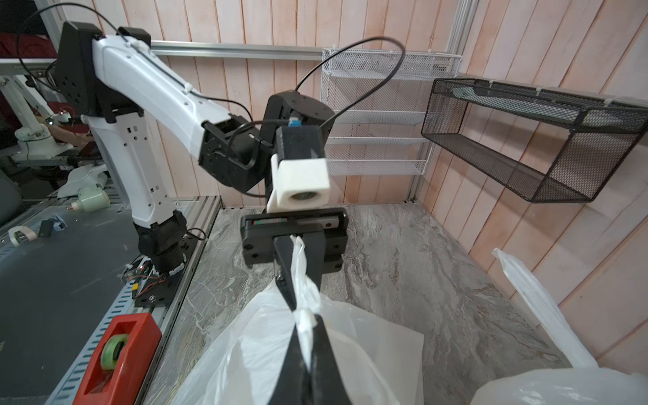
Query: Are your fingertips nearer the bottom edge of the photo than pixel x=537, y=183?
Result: yes
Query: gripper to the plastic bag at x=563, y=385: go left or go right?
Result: right
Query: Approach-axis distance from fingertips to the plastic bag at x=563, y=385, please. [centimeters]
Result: 6.3 cm
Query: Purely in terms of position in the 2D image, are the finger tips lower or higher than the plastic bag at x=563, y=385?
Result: higher
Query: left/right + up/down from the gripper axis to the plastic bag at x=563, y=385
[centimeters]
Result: 24.7 cm to the right, 16.4 cm down
